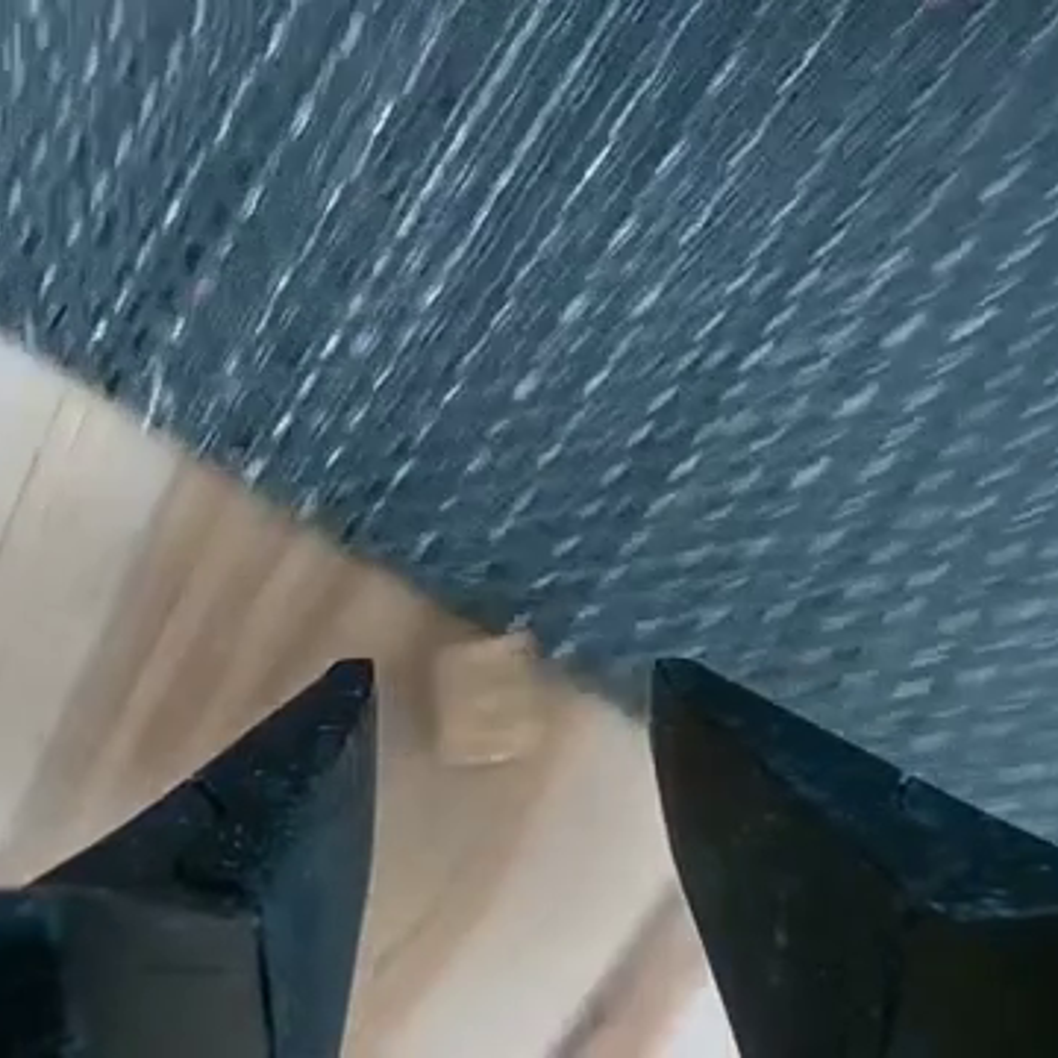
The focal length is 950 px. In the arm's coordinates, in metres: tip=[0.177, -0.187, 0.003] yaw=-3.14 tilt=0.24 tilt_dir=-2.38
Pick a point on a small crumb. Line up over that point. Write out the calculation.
Small crumb: at (486, 700)
Spot straight below the gripper: (477, 650)
Offset right in the picture: about 0.002 m
Offset up in the picture: about -0.008 m
Picture right, in the arm's axes = (cos(yaw), sin(yaw)) = (cos(-3.14), sin(-3.14)) = (-1.000, -0.002)
Picture up, in the arm's axes = (-sin(yaw), cos(yaw)) = (0.002, -1.000)
Move = offset right * picture right + offset up * picture up = 0.002 * (-1.000, -0.002) + (-0.008) * (0.002, -1.000) = (-0.002, 0.008) m
New position = tip + move = (0.177, -0.187) + (-0.002, 0.008) = (0.175, -0.179) m
Length of the move = sqrt((-0.002)^2 + 0.008^2) = 0.008 m
Lined up before the move (within 0.02 m)? 0.008 < 0.02, so yes
